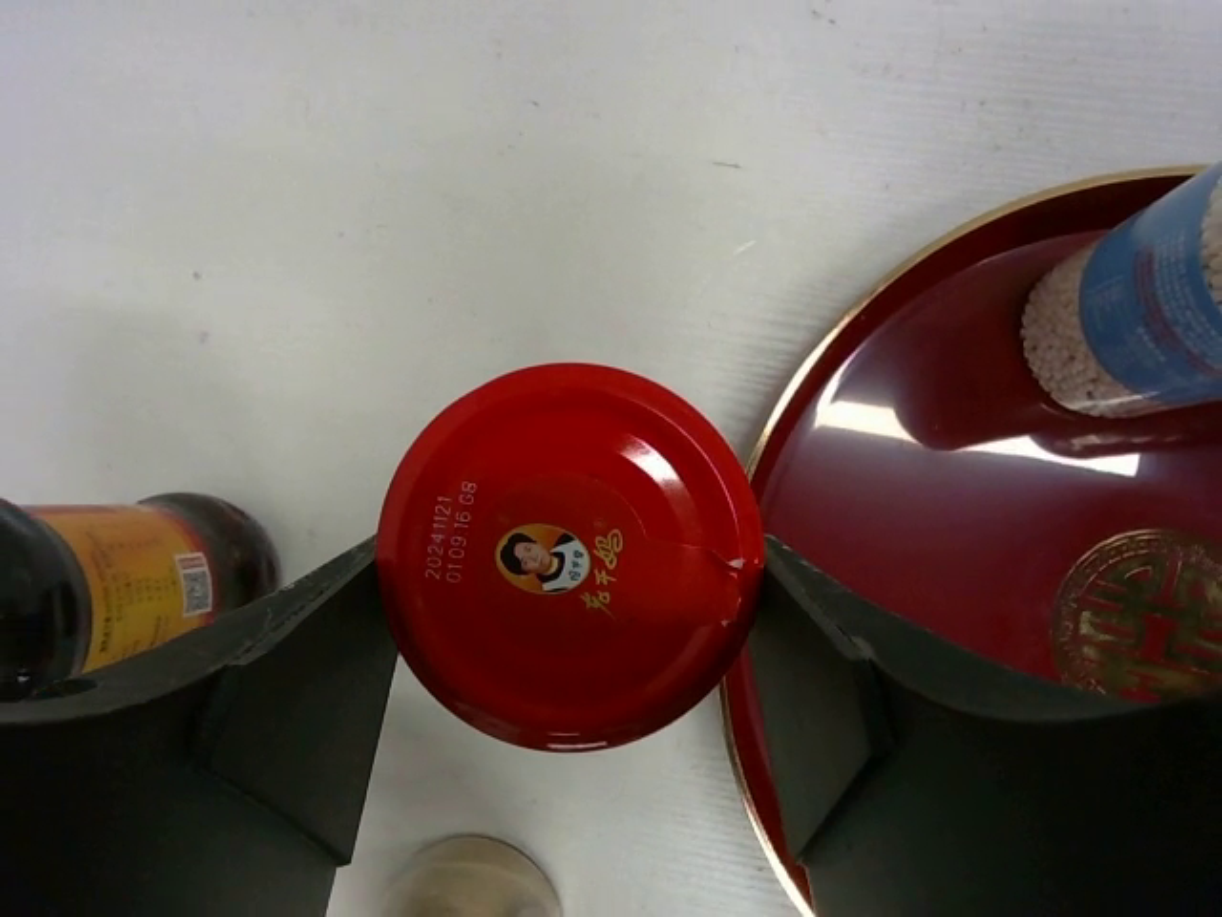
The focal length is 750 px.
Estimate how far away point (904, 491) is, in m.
0.260
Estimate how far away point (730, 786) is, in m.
0.264
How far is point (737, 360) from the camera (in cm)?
27.0
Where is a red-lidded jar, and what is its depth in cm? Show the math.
Pixel: (569, 533)
Opposite edges: (569, 365), (569, 749)
Span in pixels = 749 - 365 = 384 px
Actual span ≈ 6.4 cm
Distance from the camera = focal length · actual span / span in pixels = 750 · 6.4 / 384 = 12.5 cm
